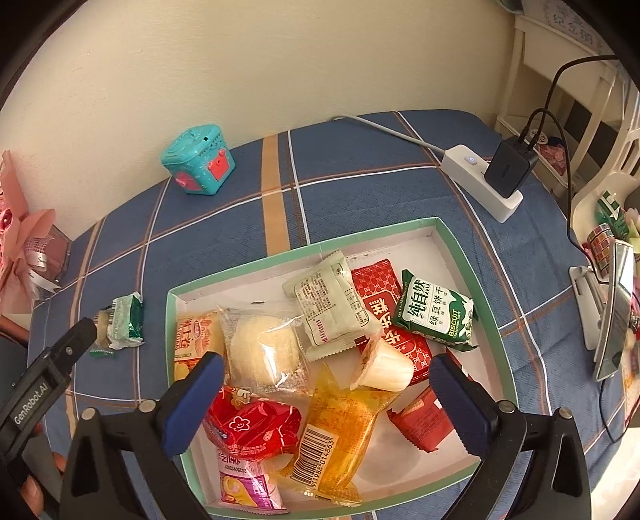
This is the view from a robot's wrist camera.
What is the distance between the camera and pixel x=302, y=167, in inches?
12 inches

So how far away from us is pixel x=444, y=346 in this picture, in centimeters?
19 centimeters

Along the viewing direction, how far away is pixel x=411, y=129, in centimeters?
33 centimeters

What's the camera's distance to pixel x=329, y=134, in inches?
13 inches

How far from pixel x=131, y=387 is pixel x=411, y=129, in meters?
0.55 meters

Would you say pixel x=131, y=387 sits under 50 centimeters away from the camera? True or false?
True

